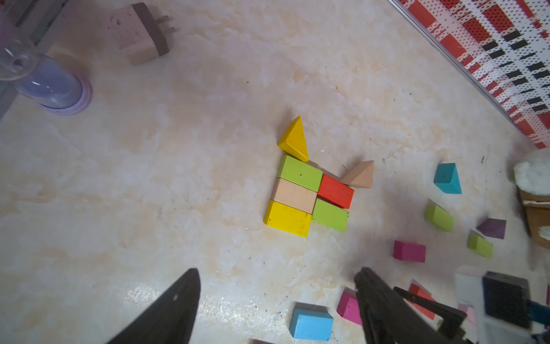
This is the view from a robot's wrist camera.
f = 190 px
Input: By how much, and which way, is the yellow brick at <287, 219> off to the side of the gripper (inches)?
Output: right 0.5 in
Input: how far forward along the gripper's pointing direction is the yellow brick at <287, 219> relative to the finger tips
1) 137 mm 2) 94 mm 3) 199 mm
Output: 1
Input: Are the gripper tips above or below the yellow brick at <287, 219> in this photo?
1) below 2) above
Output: 1
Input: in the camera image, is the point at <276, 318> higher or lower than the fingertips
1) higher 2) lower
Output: 2
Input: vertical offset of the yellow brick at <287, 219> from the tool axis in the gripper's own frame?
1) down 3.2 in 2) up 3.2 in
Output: 1
